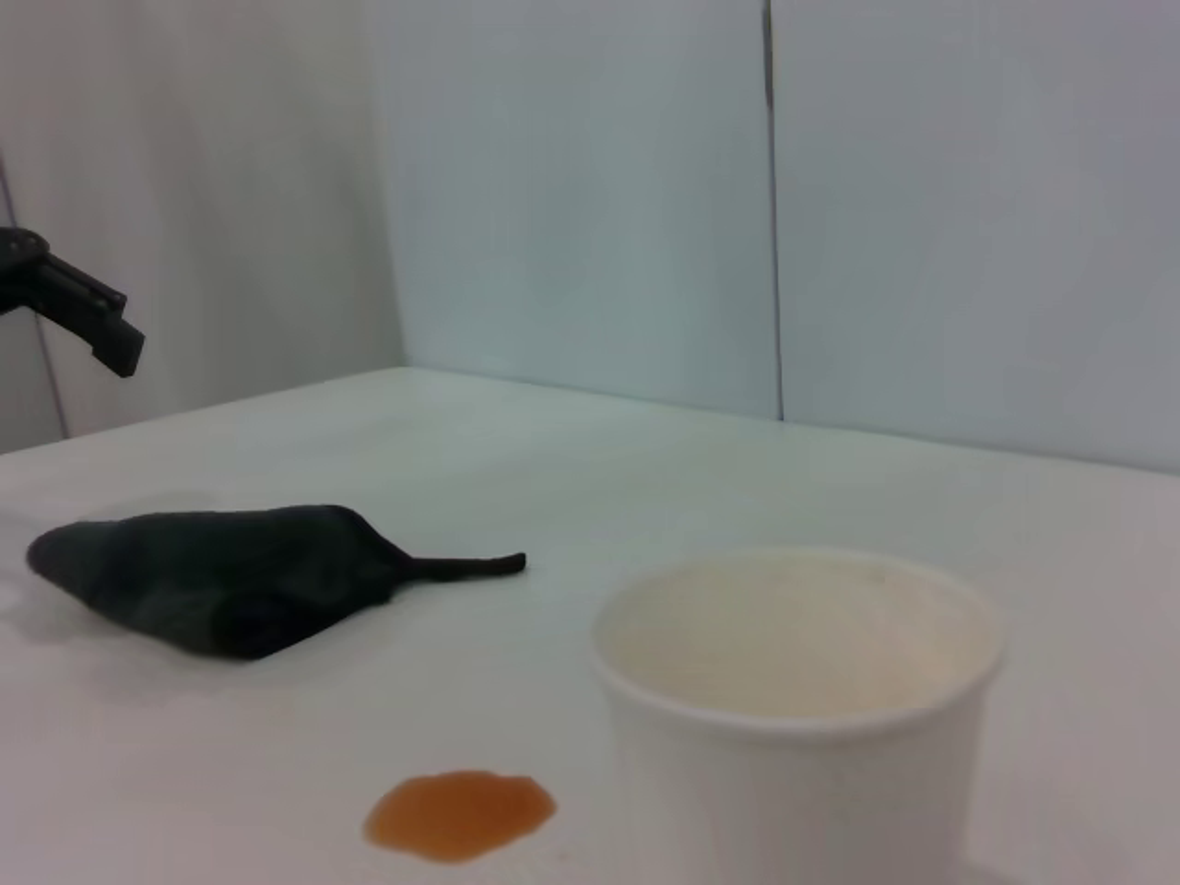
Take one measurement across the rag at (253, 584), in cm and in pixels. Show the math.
Actual span ~ 16.9 cm
Endpoints: (69, 593), (522, 571)
Span in the image = sqrt((522 - 69)**2 + (593 - 571)**2) = 454 px
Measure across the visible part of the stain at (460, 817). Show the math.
Actual span ~ 4.9 cm
Endpoints: (367, 817), (550, 817)
Span in the image = 550 - 367 = 183 px
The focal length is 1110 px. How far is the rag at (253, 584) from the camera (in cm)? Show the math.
Distance from the camera = focal length * actual span / span in the image = 1110 * 16.9 / 454 = 41.3 cm
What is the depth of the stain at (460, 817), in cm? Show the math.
Distance from the camera = focal length * actual span / span in the image = 1110 * 4.9 / 183 = 29.7 cm
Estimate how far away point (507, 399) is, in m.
0.751
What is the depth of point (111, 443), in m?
0.711
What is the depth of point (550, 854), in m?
0.273
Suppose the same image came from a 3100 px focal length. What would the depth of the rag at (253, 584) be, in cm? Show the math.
Distance from the camera = focal length * actual span / span in the image = 3100 * 16.9 / 454 = 115.4 cm
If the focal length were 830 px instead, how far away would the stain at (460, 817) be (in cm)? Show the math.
Distance from the camera = focal length * actual span / span in the image = 830 * 4.9 / 183 = 22.2 cm
